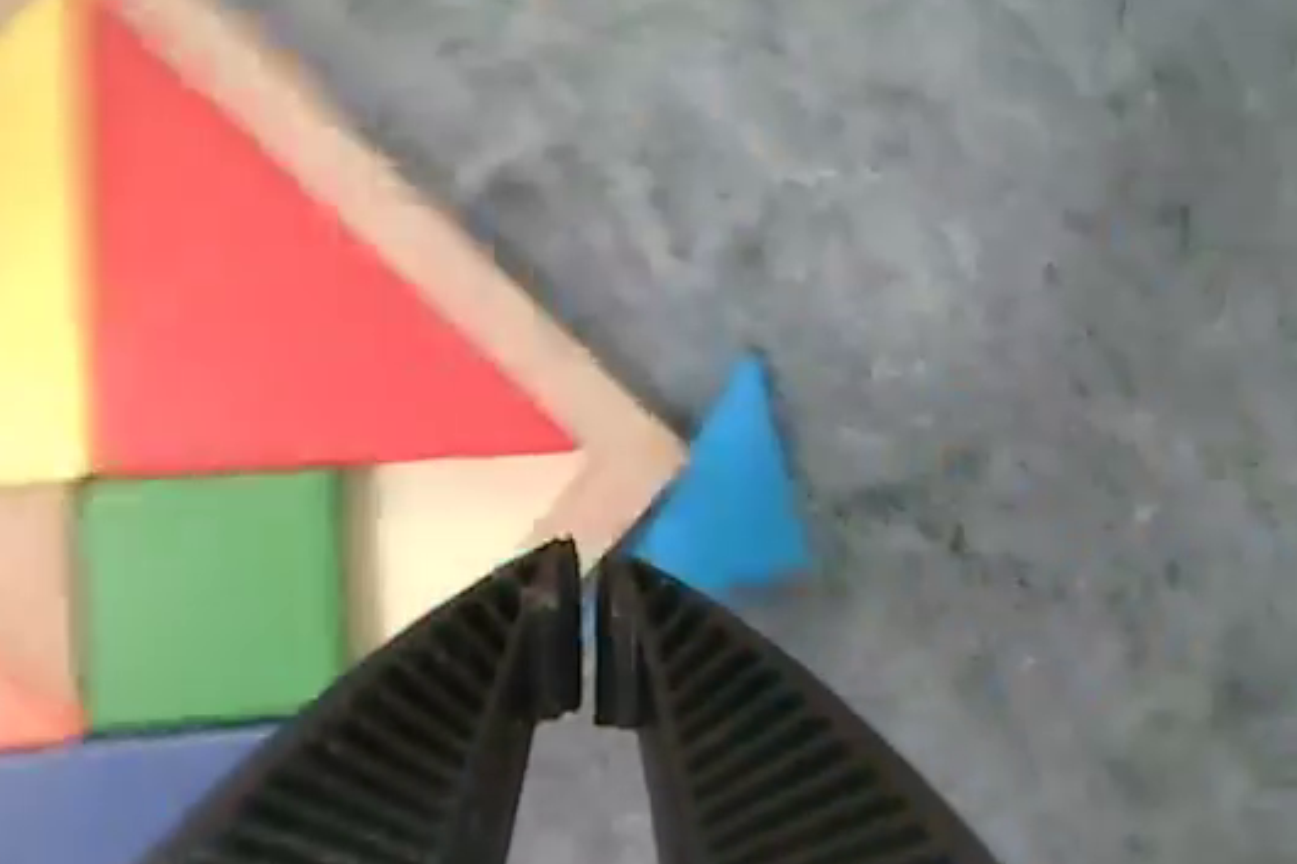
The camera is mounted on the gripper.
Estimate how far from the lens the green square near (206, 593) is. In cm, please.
15.8 centimetres
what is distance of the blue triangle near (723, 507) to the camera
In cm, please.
17.2 centimetres
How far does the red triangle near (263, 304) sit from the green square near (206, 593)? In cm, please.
4.2 centimetres
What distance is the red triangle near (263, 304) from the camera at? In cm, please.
15.8 centimetres
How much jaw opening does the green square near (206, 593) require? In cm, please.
3.6 centimetres
